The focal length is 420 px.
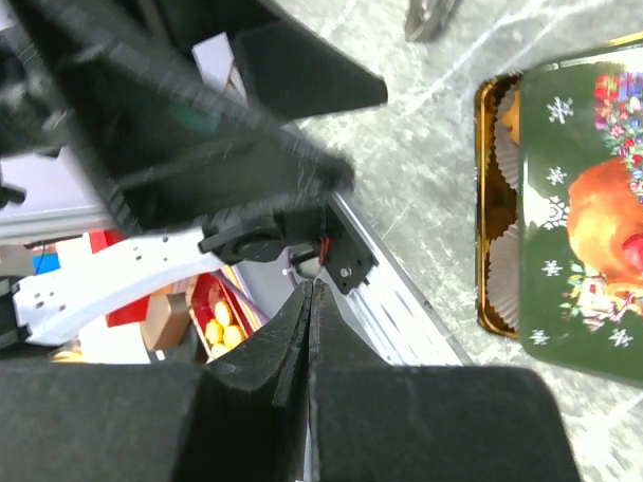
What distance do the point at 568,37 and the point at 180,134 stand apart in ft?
0.844

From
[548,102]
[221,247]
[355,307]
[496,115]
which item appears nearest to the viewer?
[548,102]

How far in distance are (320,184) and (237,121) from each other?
3.4 cm

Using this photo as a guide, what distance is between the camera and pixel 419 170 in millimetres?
377

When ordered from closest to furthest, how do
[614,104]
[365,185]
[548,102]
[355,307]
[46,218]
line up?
[614,104] < [548,102] < [365,185] < [355,307] < [46,218]

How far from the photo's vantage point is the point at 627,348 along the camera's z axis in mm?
203

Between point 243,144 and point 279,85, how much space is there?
98 millimetres

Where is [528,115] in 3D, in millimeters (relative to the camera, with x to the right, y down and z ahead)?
(111, -67, 219)

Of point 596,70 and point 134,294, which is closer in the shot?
point 596,70

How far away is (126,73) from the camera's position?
0.129 meters

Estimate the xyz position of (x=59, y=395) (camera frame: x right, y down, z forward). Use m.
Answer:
(-0.020, 0.012, 0.032)

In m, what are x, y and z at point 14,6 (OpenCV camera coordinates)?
(-0.083, -0.064, 0.113)

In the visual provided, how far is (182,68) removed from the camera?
0.129 metres

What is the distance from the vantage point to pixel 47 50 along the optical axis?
12.1cm

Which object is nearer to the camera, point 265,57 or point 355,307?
point 265,57

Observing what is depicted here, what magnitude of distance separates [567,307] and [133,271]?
0.362 metres

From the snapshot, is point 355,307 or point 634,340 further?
point 355,307

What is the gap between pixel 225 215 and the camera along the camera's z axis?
0.488ft

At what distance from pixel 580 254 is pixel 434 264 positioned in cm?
17.1

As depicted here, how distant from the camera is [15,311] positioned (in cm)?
39.9

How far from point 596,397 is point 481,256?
12.6cm

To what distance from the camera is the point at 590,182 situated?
0.665 ft

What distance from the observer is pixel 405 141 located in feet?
1.261
